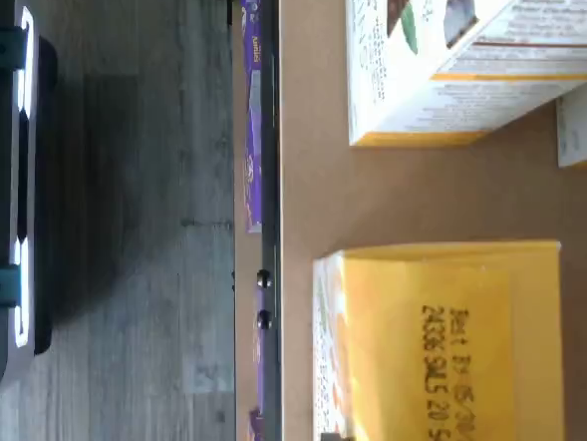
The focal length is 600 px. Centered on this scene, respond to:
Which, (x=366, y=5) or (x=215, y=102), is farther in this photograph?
(x=215, y=102)

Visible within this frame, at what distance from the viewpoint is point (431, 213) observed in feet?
0.868

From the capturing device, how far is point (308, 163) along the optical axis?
25.8 centimetres

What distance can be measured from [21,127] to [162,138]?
1.140ft

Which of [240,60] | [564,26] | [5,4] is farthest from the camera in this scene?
[240,60]

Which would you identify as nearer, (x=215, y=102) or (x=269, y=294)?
(x=269, y=294)

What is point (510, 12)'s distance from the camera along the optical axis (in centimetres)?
12.5

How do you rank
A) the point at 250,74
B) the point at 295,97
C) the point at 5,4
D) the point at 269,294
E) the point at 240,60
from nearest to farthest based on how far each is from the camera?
the point at 295,97
the point at 269,294
the point at 5,4
the point at 250,74
the point at 240,60

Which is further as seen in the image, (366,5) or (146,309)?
(146,309)

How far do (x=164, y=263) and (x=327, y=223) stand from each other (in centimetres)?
76.1

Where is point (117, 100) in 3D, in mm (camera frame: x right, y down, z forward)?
(-290, -197, 996)

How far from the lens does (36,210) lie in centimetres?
72.7

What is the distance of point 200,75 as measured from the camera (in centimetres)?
101.7

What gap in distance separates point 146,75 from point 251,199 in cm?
37.5

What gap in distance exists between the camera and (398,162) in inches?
10.40

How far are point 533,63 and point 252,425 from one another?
766 mm

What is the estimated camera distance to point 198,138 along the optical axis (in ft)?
3.305

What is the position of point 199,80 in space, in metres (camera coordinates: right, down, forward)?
(-0.158, -0.235, 1.016)

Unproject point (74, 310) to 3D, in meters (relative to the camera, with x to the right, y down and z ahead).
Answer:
(-0.348, 0.143, 0.958)

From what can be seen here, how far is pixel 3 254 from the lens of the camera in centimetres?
62.3

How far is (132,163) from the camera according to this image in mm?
990

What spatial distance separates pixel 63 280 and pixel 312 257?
0.802 metres

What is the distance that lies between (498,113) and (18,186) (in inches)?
23.05
